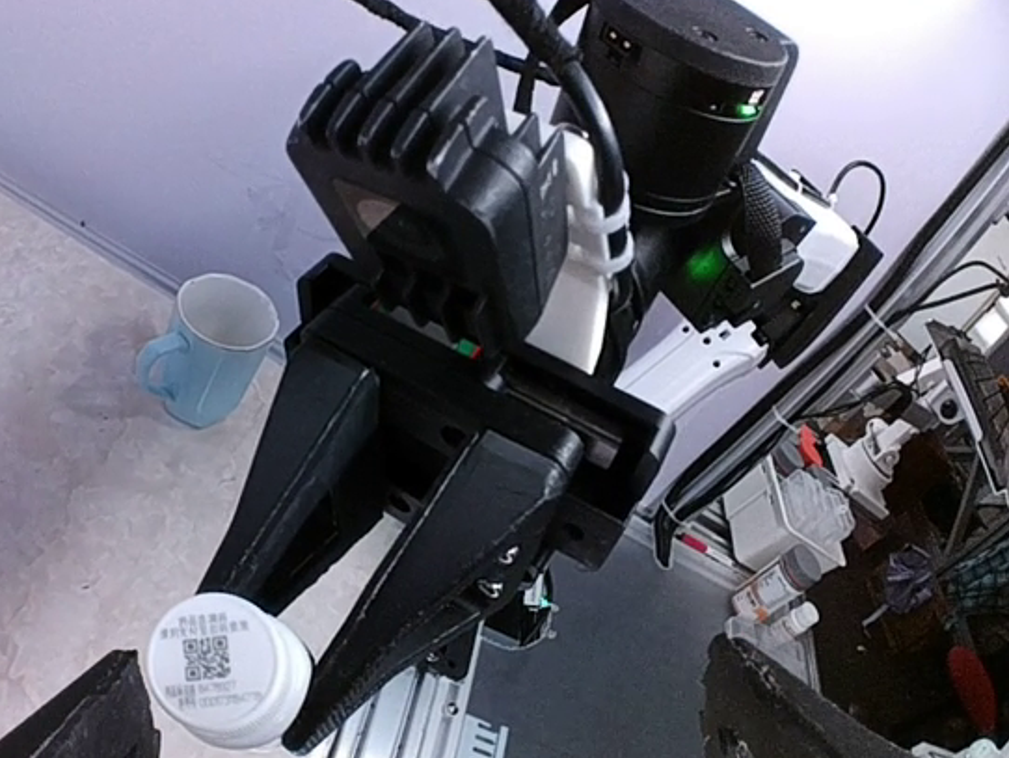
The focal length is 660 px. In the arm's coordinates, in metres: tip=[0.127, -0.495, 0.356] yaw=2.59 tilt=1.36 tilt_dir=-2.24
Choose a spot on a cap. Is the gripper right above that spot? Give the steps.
Cap: at (228, 669)
Spot straight below the gripper: (333, 753)
Offset right in the image ≈ -0.028 m
Offset up in the image ≈ 0.004 m
Image right, in the arm's axes = (cos(yaw), sin(yaw)) = (cos(2.59), sin(2.59)) = (-0.852, 0.524)
Image up, in the arm's axes = (-sin(yaw), cos(yaw)) = (-0.524, -0.852)
Move = offset right × image right + offset up × image up = -0.028 × (-0.852, 0.524) + 0.004 × (-0.524, -0.852) = (0.022, -0.018) m
Target = tip + move = (0.127, -0.495) + (0.022, -0.018) = (0.149, -0.513) m
Length of the move = √(0.022² + (-0.018)²) = 0.028 m
Lined up (within 0.02 m)? 0.028 ≥ 0.02, so no
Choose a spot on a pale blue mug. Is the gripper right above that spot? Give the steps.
Pale blue mug: at (213, 349)
Spot straight below the gripper: (333, 753)
Offset right in the image ≈ -0.047 m
Offset up in the image ≈ 0.320 m
Image right, in the arm's axes = (cos(yaw), sin(yaw)) = (cos(2.59), sin(2.59)) = (-0.852, 0.524)
Image up, in the arm's axes = (-sin(yaw), cos(yaw)) = (-0.524, -0.852)
Move = offset right × image right + offset up × image up = -0.047 × (-0.852, 0.524) + 0.320 × (-0.524, -0.852) = (-0.128, -0.297) m
Target = tip + move = (0.127, -0.495) + (-0.128, -0.297) = (-0.001, -0.792) m
Length of the move = √((-0.128)² + (-0.297)²) = 0.323 m
Lined up (within 0.02 m)? 0.323 ≥ 0.02, so no
